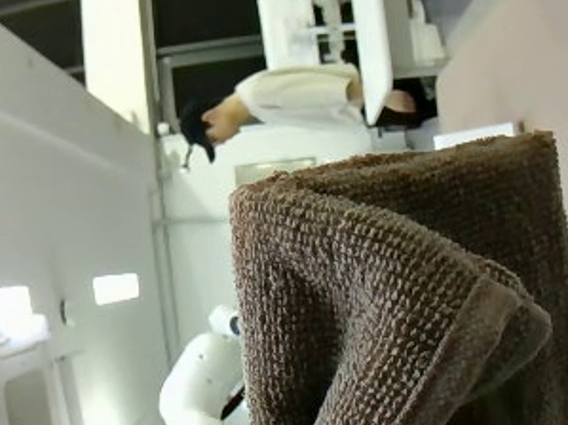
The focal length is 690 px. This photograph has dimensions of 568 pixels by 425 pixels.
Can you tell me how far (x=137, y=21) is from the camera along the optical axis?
634.2cm

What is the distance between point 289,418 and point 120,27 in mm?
6657

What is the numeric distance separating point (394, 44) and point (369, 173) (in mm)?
1943

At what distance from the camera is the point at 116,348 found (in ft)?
15.266

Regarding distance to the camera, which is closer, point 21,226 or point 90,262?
point 21,226

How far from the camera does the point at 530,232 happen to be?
0.139 meters

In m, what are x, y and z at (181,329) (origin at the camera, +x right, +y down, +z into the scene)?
(-0.906, 1.017, 6.004)

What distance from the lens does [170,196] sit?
6162 millimetres

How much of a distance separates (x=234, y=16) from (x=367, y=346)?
6667 mm

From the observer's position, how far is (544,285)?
13.9cm

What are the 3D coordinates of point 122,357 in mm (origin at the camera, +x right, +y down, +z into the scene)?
(-1143, 1007, 4728)

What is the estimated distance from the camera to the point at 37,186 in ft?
12.375

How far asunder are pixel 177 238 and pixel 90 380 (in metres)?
2.227

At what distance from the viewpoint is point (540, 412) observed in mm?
133

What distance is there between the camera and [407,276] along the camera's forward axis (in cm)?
11.0

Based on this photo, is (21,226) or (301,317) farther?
(21,226)

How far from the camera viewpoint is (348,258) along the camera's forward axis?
0.117 m

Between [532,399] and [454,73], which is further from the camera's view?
[454,73]

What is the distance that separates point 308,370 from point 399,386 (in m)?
0.022

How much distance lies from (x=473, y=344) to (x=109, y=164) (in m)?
5.239

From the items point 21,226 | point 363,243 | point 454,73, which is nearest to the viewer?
point 363,243

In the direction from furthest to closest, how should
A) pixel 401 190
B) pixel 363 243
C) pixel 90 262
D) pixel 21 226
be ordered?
pixel 90 262 → pixel 21 226 → pixel 401 190 → pixel 363 243

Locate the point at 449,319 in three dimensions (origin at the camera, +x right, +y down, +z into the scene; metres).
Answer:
(0.026, 0.017, 0.106)
